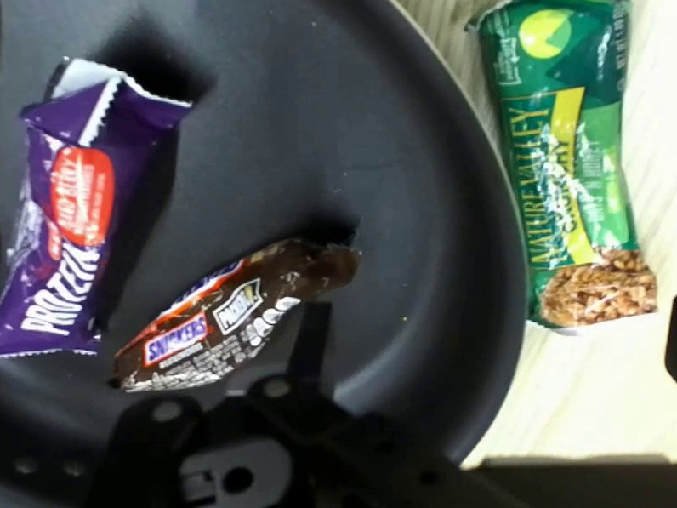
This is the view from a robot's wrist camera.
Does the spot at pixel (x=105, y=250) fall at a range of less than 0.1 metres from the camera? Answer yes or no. No
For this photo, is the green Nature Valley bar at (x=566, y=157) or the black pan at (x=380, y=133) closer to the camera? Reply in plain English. Checking the green Nature Valley bar at (x=566, y=157) against the black pan at (x=380, y=133), the one with less depth is the green Nature Valley bar.
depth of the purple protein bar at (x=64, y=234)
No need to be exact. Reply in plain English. The z-distance from the camera to the purple protein bar at (x=64, y=234) is 0.23 metres.
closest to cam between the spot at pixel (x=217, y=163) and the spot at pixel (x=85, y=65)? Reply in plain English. Depth-wise, of the spot at pixel (x=217, y=163) and the spot at pixel (x=85, y=65), the nearer is the spot at pixel (x=85, y=65).
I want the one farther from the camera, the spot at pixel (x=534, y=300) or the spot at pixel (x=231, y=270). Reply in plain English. Of the two, the spot at pixel (x=534, y=300) and the spot at pixel (x=231, y=270), the farther is the spot at pixel (x=231, y=270).
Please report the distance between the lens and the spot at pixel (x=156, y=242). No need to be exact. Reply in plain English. The spot at pixel (x=156, y=242) appears at a camera distance of 0.27 metres.
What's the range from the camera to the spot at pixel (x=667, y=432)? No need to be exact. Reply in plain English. The range from the camera to the spot at pixel (x=667, y=432) is 0.29 metres.
